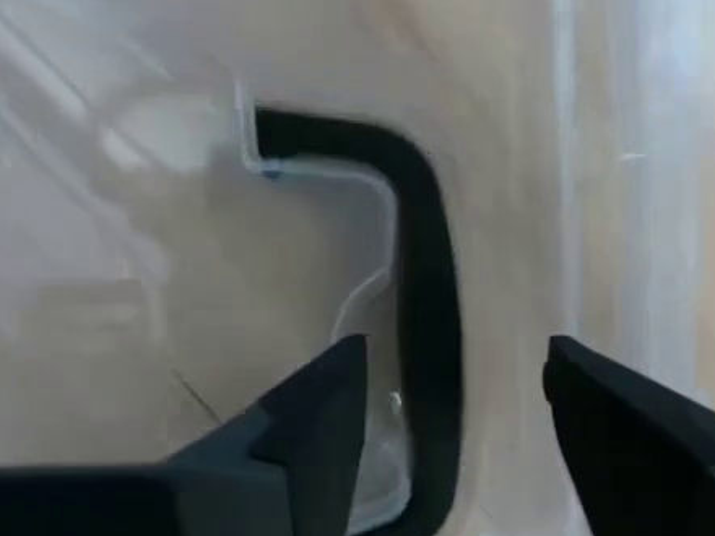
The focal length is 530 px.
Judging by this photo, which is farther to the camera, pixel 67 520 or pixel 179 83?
pixel 179 83

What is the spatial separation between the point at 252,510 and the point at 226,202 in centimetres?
8.1

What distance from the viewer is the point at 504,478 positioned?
0.138 metres

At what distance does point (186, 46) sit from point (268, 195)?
1.41 inches

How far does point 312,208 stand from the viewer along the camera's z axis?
12.4 centimetres

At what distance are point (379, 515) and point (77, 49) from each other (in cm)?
12.6

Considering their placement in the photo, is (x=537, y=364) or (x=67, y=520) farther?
(x=537, y=364)

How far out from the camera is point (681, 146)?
0.139 m

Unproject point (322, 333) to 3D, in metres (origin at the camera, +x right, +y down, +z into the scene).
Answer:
(-0.008, 0.016, 0.127)

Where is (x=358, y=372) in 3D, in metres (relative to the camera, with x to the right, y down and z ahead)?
(0.000, 0.019, 0.094)

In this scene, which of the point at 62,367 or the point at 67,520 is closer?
the point at 67,520

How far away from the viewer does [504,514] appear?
139 millimetres

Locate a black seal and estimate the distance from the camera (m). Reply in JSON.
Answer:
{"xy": [426, 299], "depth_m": 0.128}

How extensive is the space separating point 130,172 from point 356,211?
49 millimetres

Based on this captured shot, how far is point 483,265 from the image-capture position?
0.433 ft

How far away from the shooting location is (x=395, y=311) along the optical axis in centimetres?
12.9

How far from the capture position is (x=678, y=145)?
13.9cm

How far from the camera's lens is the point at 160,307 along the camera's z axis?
0.121 m
